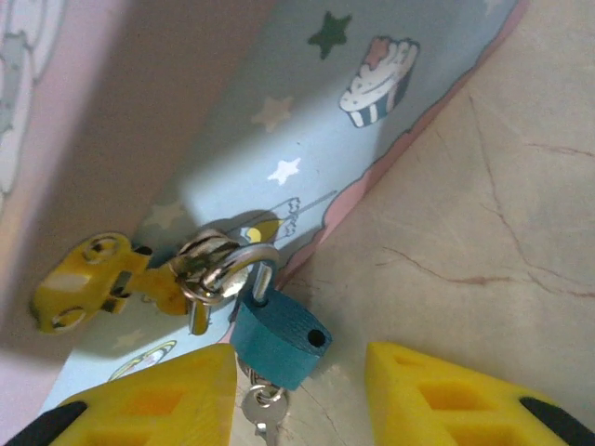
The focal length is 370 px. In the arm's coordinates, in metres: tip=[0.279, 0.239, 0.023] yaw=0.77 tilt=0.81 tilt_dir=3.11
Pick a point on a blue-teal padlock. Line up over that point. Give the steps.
Blue-teal padlock: pixel (279, 340)
Where the gripper would land: (299, 361)
Offset right in the picture ≈ -0.002 m
Offset up in the picture ≈ 0.007 m
Picture right, in the arm's axes = (cos(yaw), sin(yaw)) = (cos(0.77), sin(0.77)) = (0.718, 0.696)
Picture up, in the arm's axes = (-sin(yaw), cos(yaw)) = (-0.696, 0.718)
Move = offset right · picture right + offset up · picture up = -0.002 · (0.718, 0.696) + 0.007 · (-0.696, 0.718) = (-0.006, 0.004) m
Goal = tip + move = (0.279, 0.239) + (-0.006, 0.004) = (0.273, 0.243) m
Distance to move = √((-0.006)² + 0.004²) = 0.007 m
Lined up to begin with (within 0.02 m)? 0.007 < 0.02, so yes
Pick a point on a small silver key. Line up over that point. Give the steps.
Small silver key: pixel (259, 405)
Where the gripper would land: (299, 361)
Offset right in the picture ≈ -0.027 m
Offset up in the picture ≈ -0.021 m
Picture right, in the arm's axes = (cos(yaw), sin(yaw)) = (cos(0.77), sin(0.77)) = (0.718, 0.696)
Picture up, in the arm's axes = (-sin(yaw), cos(yaw)) = (-0.696, 0.718)
Move = offset right · picture right + offset up · picture up = -0.027 · (0.718, 0.696) + (-0.021) · (-0.696, 0.718) = (-0.005, -0.034) m
Goal = tip + move = (0.279, 0.239) + (-0.005, -0.034) = (0.274, 0.205) m
Distance to move = √((-0.005)² + (-0.034)²) = 0.034 m
Lined up to begin with (within 0.02 m)? 0.034 ≥ 0.02, so no
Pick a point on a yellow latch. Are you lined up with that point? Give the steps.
Yellow latch: pixel (93, 280)
Where the gripper would land: (299, 361)
Offset right in the picture ≈ -0.006 m
Offset up in the picture ≈ 0.024 m
Picture right, in the arm's axes = (cos(yaw), sin(yaw)) = (cos(0.77), sin(0.77)) = (0.718, 0.696)
Picture up, in the arm's axes = (-sin(yaw), cos(yaw)) = (-0.696, 0.718)
Move = offset right · picture right + offset up · picture up = -0.006 · (0.718, 0.696) + 0.024 · (-0.696, 0.718) = (-0.021, 0.013) m
Goal = tip + move = (0.279, 0.239) + (-0.021, 0.013) = (0.258, 0.252) m
Distance to move = √((-0.021)² + 0.013²) = 0.025 m
Lined up (within 0.02 m)? 0.025 ≥ 0.02, so no
